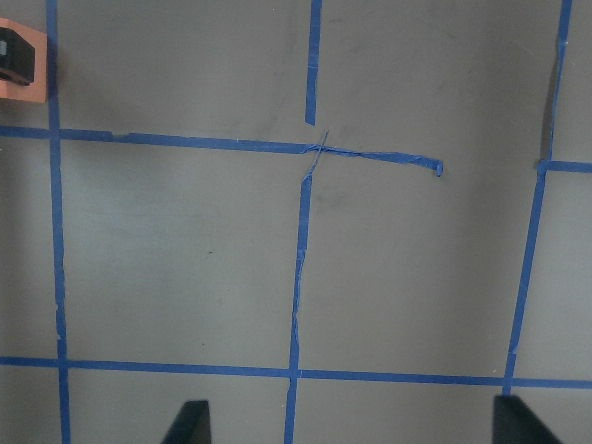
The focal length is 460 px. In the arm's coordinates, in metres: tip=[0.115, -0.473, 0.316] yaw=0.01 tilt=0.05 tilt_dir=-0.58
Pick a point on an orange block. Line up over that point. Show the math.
Orange block: at (35, 92)
Where the gripper would land: (314, 256)
Gap right in the image ≈ -0.244 m
Gap up in the image ≈ 0.161 m
Image right, in the arm's axes = (cos(yaw), sin(yaw)) = (cos(0.01), sin(0.01)) = (1.000, 0.010)
Image up, in the arm's axes = (-sin(yaw), cos(yaw)) = (-0.010, 1.000)
Move = gap right × image right + gap up × image up = -0.244 × (1.000, 0.010) + 0.161 × (-0.010, 1.000) = (-0.246, 0.159) m
Goal = tip + move = (0.115, -0.473) + (-0.246, 0.159) = (-0.131, -0.314) m
Length of the move = √((-0.246)² + 0.159²) = 0.293 m
Lined up already (within 0.02 m)? 0.293 ≥ 0.02, so no
